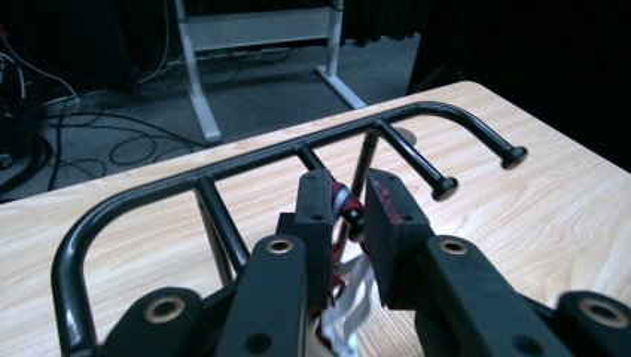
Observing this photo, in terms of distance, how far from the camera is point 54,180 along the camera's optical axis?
3.974 ft

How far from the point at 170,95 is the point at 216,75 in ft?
0.947

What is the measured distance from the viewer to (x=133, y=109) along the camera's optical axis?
1.550m

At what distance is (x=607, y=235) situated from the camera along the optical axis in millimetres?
363

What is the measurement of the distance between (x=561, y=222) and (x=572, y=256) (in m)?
0.048

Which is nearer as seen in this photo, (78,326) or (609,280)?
(78,326)

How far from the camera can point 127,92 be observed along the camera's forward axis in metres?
1.445

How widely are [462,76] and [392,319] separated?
1.263 meters

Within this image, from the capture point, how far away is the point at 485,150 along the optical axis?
45.6 cm

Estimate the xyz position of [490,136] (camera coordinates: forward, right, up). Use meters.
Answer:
(0.159, 0.086, 0.021)

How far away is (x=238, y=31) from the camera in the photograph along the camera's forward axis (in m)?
1.492

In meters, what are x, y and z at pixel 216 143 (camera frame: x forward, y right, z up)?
(1.400, -0.430, 0.153)

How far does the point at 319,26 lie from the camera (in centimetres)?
160.0

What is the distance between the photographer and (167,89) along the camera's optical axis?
66.26 inches

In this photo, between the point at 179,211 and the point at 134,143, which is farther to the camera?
the point at 134,143

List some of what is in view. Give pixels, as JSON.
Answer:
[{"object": "pale strip", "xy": [350, 298]}]

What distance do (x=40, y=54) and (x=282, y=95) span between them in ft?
3.620

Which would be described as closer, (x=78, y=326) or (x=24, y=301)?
(x=78, y=326)
